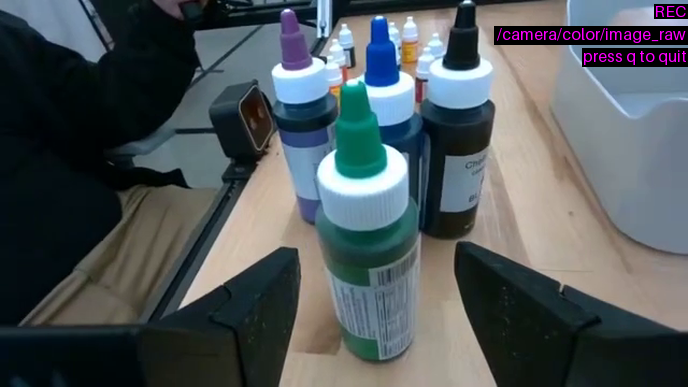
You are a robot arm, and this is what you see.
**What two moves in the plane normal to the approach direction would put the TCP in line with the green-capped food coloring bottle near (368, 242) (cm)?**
0.4 cm to the left / 0.5 cm up

